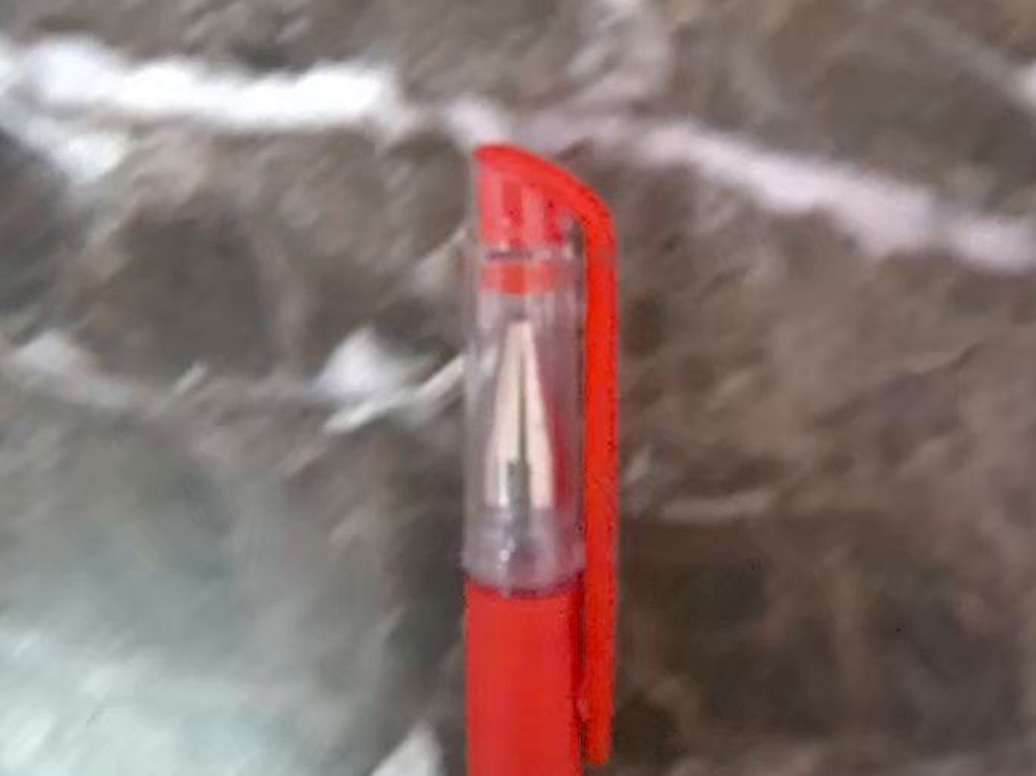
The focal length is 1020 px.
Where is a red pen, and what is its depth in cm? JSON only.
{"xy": [536, 510], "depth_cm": 9.1}
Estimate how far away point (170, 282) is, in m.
0.102
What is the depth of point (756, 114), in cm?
9.7
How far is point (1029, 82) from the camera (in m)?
0.095
